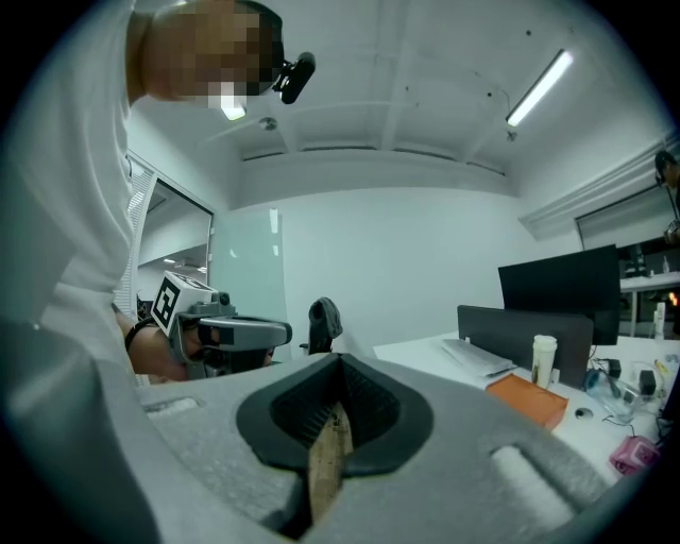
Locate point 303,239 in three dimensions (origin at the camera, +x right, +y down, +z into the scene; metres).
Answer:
(-0.488, -0.409, 1.950)

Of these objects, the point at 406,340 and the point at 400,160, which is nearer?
the point at 406,340

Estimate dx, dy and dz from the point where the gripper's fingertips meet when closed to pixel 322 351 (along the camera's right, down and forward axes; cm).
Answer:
(-16.1, 61.6, 116.2)

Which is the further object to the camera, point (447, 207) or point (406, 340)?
point (447, 207)

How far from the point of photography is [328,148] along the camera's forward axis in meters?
2.284

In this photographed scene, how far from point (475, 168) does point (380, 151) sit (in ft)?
6.242

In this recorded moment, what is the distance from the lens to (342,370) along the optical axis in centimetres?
10.2

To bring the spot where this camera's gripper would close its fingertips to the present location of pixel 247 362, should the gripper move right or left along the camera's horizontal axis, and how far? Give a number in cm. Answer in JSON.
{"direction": "left", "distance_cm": 12.8}

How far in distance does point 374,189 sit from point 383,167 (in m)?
0.512

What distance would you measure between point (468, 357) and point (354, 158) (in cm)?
277.6

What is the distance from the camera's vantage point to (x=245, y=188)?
2161 mm

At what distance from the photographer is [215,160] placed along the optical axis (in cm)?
158.9

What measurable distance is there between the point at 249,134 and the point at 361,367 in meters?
3.231

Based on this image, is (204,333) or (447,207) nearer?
(204,333)

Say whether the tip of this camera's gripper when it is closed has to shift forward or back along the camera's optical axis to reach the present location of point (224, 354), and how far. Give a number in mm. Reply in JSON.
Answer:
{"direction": "forward", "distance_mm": 80}

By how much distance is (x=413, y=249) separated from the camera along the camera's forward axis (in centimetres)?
189.2

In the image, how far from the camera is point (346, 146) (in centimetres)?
227.3

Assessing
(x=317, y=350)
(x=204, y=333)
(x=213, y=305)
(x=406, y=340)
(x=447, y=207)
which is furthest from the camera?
(x=447, y=207)

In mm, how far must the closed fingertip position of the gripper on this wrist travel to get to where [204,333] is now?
176

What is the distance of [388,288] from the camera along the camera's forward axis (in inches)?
71.76

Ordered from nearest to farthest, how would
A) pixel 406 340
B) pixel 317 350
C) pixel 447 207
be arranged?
pixel 317 350, pixel 406 340, pixel 447 207

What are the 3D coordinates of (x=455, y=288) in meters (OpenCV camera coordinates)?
(1.439, 0.207, 1.789)

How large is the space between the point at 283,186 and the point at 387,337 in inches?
98.39

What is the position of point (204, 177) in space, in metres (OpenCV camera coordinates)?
(-1.733, -1.188, 1.467)

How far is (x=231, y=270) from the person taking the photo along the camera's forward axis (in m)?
1.758

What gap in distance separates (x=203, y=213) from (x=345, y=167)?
212.2 centimetres

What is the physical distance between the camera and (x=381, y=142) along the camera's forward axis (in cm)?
210.5
